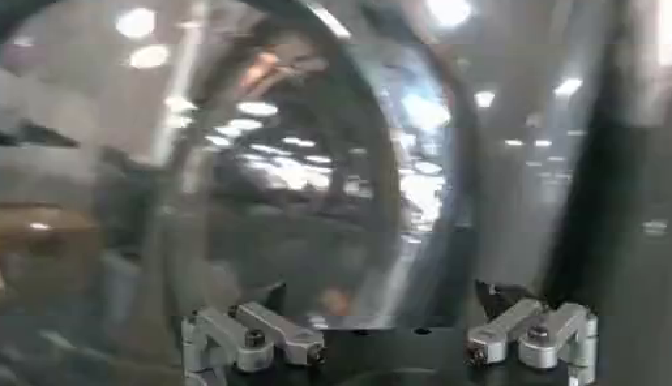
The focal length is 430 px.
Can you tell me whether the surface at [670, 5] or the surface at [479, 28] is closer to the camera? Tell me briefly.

Closer: the surface at [670, 5]

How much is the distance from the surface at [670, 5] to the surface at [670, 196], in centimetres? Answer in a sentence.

I'd say 17.3 centimetres.

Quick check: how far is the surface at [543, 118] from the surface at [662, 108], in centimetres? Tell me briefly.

Estimated: 9.8 centimetres.

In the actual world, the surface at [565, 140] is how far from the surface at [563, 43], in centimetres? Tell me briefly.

Estimated: 9.5 centimetres.

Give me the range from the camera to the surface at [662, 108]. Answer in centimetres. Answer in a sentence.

The depth is 34.5 centimetres.

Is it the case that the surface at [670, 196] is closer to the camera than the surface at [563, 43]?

yes

